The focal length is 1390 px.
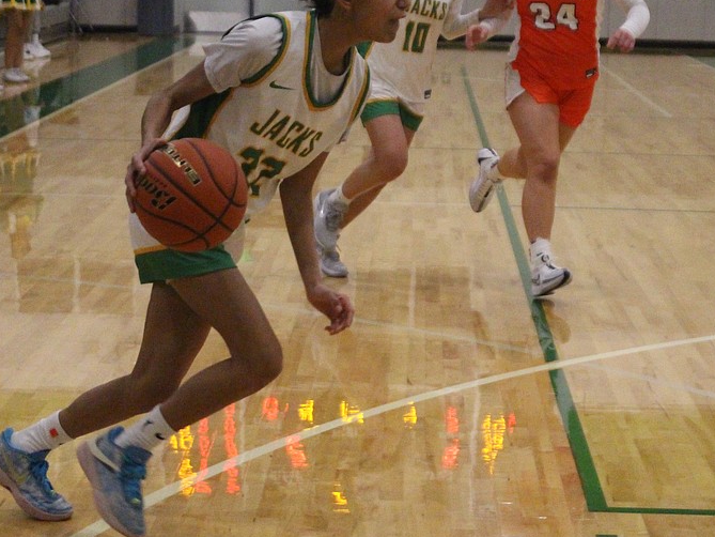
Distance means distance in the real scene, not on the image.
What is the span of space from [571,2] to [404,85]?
2.56ft

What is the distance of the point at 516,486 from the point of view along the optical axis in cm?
367

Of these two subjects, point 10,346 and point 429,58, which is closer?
point 10,346

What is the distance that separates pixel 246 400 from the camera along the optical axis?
432 cm

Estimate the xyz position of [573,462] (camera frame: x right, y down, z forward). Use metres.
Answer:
(0.60, 0.54, 3.84)

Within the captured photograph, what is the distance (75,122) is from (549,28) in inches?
222

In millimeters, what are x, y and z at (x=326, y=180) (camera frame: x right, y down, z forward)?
(-189, -543, 8578)

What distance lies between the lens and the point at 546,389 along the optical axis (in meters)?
4.52

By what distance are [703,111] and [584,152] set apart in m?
3.07

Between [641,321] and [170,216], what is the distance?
9.57 feet

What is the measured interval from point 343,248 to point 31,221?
1590 millimetres

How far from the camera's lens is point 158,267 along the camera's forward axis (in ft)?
9.93

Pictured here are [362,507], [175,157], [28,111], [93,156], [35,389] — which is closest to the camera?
[175,157]

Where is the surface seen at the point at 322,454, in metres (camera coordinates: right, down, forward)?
(-0.10, 0.52, 3.89)

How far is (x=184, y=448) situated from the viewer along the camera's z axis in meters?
3.91

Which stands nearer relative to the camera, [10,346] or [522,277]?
[10,346]

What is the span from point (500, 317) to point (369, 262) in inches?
41.4

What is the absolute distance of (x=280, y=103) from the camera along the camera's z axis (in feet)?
10.3

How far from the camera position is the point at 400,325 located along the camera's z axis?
5267 millimetres

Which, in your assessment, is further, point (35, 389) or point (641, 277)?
point (641, 277)

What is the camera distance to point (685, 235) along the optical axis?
7047mm

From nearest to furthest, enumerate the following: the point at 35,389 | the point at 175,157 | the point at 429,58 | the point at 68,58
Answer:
the point at 175,157
the point at 35,389
the point at 429,58
the point at 68,58

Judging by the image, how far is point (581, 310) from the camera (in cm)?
555
